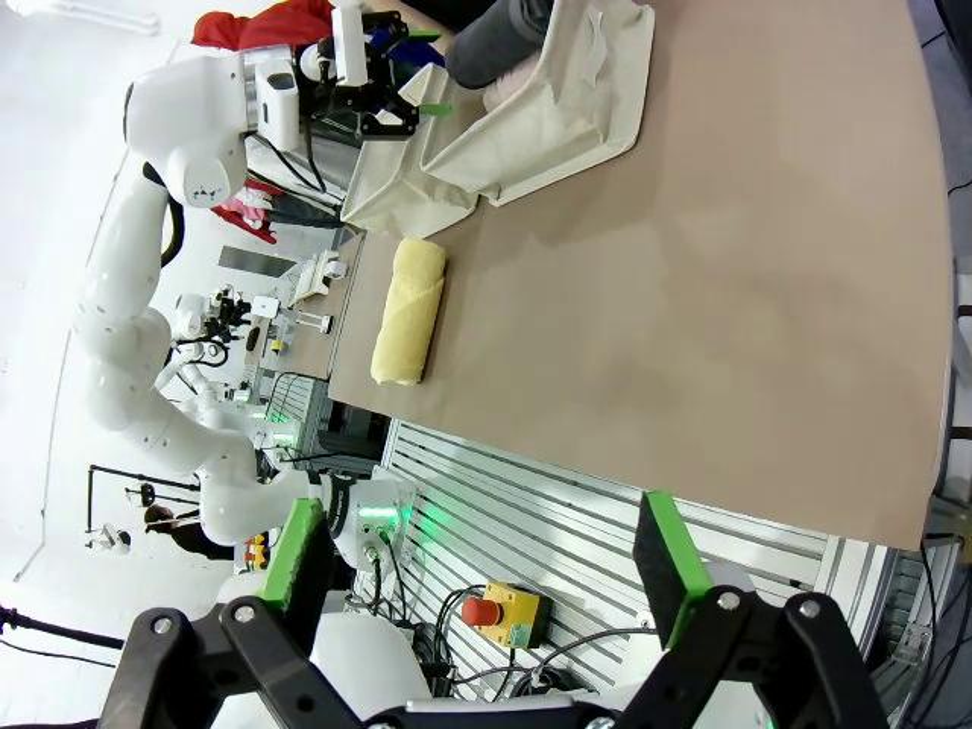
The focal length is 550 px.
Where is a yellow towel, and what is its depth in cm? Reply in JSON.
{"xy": [400, 356], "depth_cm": 77.6}
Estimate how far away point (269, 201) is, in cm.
369.6
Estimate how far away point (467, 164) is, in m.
0.626
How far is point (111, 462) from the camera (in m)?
3.803
